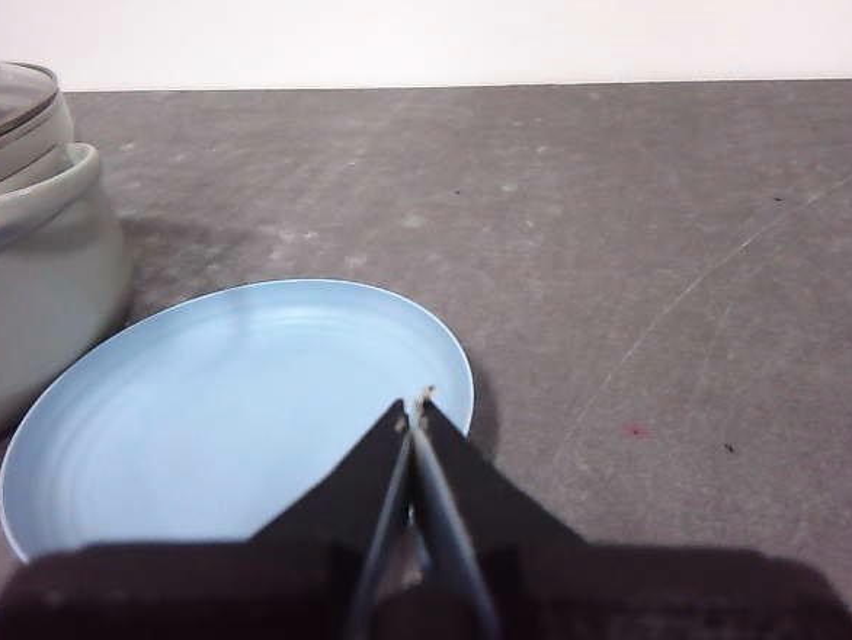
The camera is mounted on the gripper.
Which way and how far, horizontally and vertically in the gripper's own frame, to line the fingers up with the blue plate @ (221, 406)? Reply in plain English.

The in-plane displacement from the gripper axis to the blue plate @ (221, 406) amounts to 9.4 cm left and 9.9 cm down.

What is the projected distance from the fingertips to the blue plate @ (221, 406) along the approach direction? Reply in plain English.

Projected onto the approach axis, the distance from the fingertips to the blue plate comes to 16.6 cm.

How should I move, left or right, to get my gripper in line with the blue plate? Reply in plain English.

In this image, the blue plate sits on the gripper's left.

